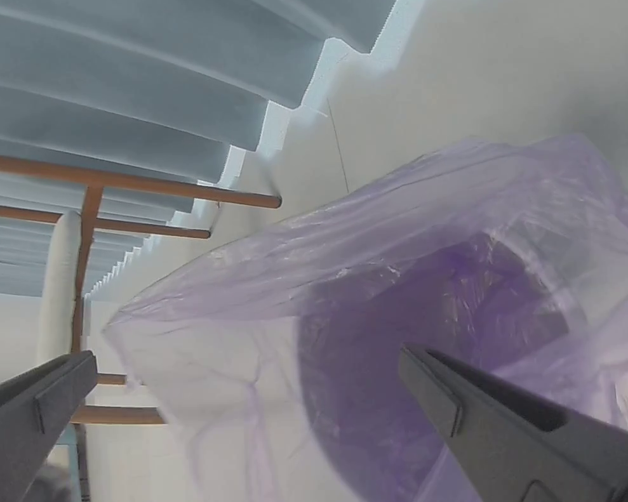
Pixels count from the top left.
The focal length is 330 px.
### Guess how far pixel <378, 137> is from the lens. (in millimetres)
526 mm

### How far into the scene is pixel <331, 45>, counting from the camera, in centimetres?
59.8 cm

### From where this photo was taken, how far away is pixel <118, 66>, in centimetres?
47.2 cm

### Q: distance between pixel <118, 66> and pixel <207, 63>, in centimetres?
18.5 cm

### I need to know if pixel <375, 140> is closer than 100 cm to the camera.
yes

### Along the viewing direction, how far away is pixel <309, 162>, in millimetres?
650 mm

